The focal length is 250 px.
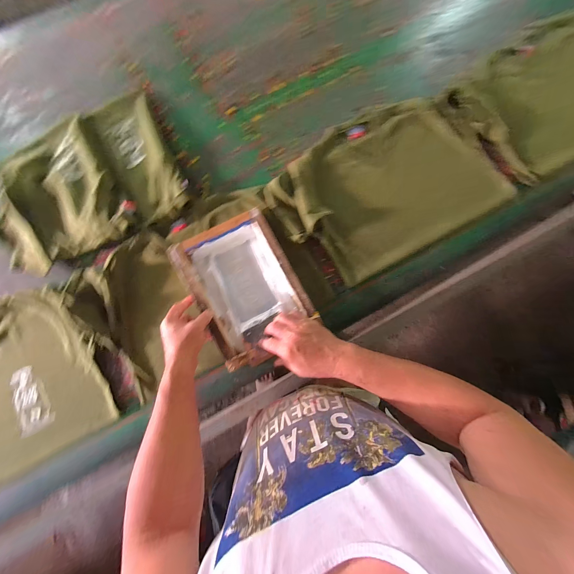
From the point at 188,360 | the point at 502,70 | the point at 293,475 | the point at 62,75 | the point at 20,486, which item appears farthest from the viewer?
the point at 62,75

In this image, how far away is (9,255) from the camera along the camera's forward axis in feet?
1.852

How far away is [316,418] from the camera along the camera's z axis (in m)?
0.370

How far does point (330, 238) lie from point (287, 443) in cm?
42.5

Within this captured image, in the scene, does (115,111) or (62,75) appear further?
(62,75)

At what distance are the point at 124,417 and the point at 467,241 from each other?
895 millimetres

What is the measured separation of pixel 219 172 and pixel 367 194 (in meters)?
0.376

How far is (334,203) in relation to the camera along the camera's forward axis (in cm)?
59.7

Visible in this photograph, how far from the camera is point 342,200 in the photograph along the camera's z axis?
600 millimetres

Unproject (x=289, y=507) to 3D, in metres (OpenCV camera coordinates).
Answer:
(0.003, 0.232, 0.259)

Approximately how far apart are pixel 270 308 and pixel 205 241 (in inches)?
8.48

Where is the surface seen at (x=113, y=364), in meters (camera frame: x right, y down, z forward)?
(-0.382, 0.169, 0.542)

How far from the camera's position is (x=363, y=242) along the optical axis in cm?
58.9

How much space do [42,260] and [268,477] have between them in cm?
66.3

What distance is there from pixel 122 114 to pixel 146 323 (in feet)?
1.800

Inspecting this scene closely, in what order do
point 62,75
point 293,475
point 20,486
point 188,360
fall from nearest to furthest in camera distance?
point 293,475, point 188,360, point 20,486, point 62,75

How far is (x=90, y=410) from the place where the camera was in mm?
536

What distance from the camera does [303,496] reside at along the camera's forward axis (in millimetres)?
265

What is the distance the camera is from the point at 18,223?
1.847 feet

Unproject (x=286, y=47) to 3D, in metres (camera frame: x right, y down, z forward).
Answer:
(-0.002, -0.632, 0.651)

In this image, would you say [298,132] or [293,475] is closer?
[293,475]

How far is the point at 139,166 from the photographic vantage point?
61.5cm

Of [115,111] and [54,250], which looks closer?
[54,250]
